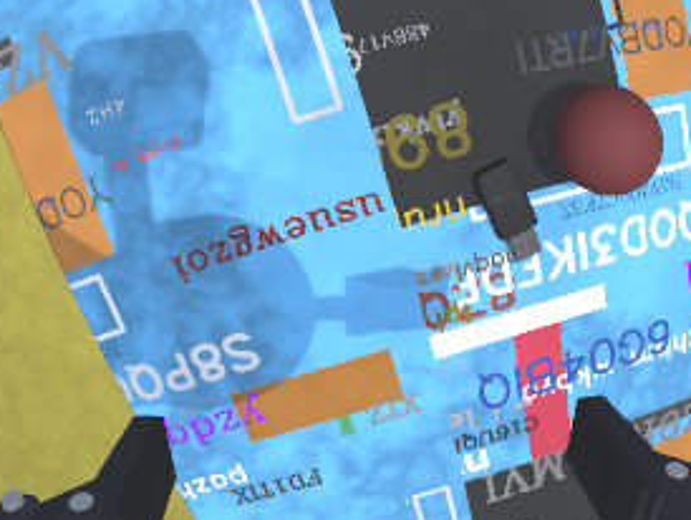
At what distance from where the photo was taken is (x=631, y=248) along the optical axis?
24.5cm

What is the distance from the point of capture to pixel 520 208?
22.8 centimetres

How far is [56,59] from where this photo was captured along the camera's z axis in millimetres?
204

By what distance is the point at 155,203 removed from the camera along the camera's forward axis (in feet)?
0.739

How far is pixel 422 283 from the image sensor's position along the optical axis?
0.244 metres

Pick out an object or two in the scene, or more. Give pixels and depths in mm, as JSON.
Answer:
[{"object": "plug", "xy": [508, 208], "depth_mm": 228}, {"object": "ball", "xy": [609, 140], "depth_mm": 188}]

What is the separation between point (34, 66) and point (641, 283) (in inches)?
11.11

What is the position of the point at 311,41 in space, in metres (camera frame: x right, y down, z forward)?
(-0.012, -0.083, 0.211)

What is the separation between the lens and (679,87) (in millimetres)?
223

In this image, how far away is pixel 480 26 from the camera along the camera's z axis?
21.3 centimetres

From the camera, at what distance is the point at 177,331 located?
0.796ft

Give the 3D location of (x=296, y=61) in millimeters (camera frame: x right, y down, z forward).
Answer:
(-18, -76, 213)
